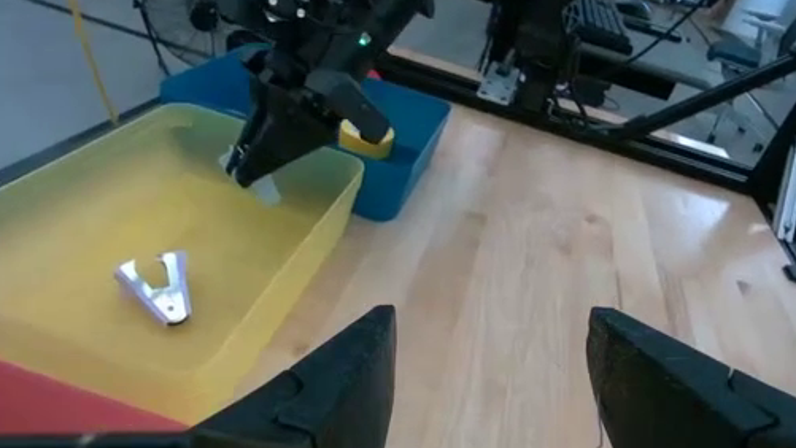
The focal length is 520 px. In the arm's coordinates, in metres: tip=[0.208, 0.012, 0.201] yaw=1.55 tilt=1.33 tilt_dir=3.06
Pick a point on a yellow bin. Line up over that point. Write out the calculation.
Yellow bin: pixel (135, 200)
Going straight down, the gripper lands: below the picture
Error right in the picture ≈ -0.226 m
Error up in the picture ≈ 0.287 m
Picture right, in the arm's axes = (cos(yaw), sin(yaw)) = (cos(1.55), sin(1.55)) = (0.021, 1.000)
Picture up, in the arm's axes = (-sin(yaw), cos(yaw)) = (-1.000, 0.021)
Move = error right × picture right + error up × picture up = -0.226 × (0.021, 1.000) + 0.287 × (-1.000, 0.021) = (-0.292, -0.220) m
New position = tip + move = (0.208, 0.012) + (-0.292, -0.220) = (-0.084, -0.208) m
Distance to move = √((-0.292)² + (-0.220)²) = 0.366 m
Lined up to begin with (within 0.02 m)? 0.366 ≥ 0.02, so no
